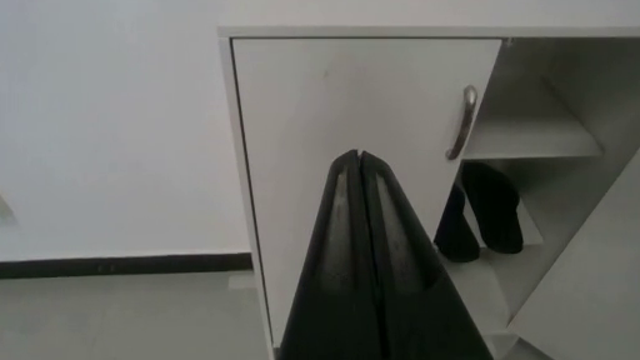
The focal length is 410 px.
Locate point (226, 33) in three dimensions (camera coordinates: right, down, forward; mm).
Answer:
(-74, -117, 324)

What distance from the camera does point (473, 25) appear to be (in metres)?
0.346

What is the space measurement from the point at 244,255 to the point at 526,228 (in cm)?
64.5

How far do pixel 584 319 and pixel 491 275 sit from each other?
0.236 m

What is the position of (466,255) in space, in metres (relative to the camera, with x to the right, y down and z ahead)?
(0.252, 0.130, 0.694)

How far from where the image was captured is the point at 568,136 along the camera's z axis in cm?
60.4

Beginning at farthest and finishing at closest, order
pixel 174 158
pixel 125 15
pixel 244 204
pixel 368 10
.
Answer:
pixel 174 158 → pixel 125 15 → pixel 244 204 → pixel 368 10

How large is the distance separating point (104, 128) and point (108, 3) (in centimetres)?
23.6

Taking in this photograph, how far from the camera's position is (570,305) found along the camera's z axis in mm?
706

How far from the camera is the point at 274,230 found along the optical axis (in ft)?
1.675

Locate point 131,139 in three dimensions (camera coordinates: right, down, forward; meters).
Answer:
(-0.349, -0.075, 0.757)

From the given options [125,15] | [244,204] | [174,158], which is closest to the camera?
[244,204]

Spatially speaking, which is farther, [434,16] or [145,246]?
[145,246]

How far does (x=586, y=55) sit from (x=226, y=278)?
0.901 meters

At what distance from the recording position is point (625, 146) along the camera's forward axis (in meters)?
0.541

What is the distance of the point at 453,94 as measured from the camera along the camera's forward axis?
1.299ft

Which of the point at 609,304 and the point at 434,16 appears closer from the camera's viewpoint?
the point at 434,16

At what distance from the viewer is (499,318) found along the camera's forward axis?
2.827 ft

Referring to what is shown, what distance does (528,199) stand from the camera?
78.2 cm

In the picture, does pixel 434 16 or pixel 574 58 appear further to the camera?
pixel 574 58

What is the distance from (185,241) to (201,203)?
0.497 feet

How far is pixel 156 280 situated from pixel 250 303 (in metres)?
0.252

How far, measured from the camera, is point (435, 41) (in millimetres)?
353
